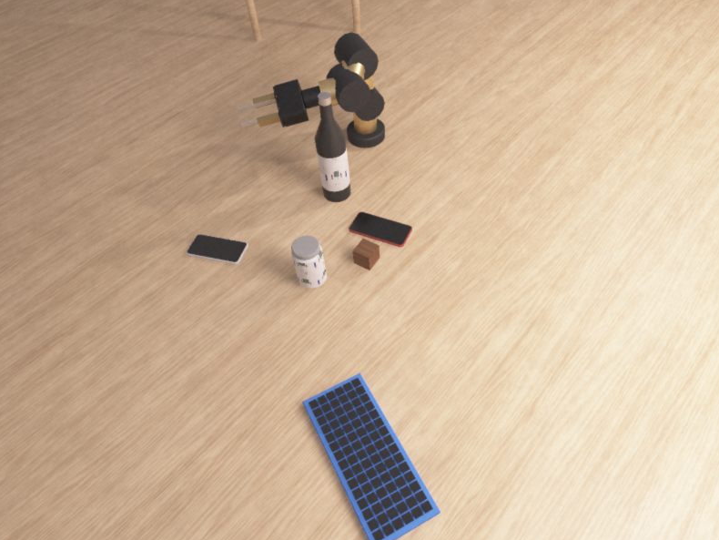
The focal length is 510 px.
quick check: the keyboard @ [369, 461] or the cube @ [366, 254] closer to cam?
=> keyboard
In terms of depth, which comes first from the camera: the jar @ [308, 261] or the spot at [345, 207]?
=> jar @ [308, 261]
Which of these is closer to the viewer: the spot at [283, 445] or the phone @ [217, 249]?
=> spot at [283, 445]
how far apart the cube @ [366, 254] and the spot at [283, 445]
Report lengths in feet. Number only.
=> 1.5
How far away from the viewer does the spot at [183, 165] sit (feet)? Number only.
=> 5.0
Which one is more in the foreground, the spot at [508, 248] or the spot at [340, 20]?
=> spot at [508, 248]
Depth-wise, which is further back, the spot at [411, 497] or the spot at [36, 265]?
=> spot at [36, 265]
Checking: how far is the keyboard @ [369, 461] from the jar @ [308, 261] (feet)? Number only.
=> 1.4
